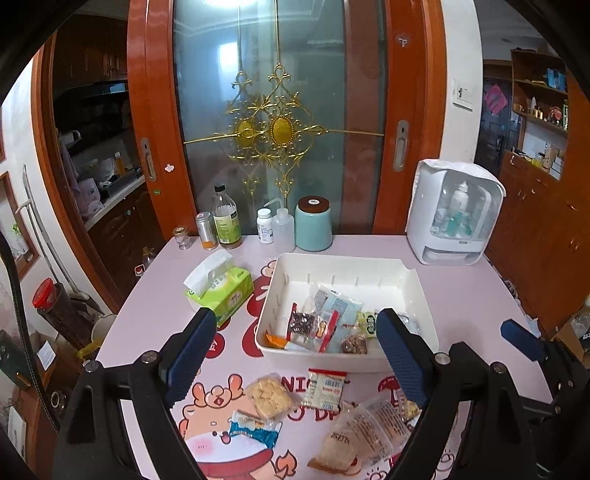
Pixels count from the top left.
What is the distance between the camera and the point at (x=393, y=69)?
around 432 millimetres
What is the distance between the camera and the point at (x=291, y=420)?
around 303 millimetres
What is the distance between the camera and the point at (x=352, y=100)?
around 519 millimetres
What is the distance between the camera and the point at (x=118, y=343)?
around 396 millimetres
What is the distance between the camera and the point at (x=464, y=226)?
around 510 millimetres
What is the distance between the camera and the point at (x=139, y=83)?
around 441 millimetres
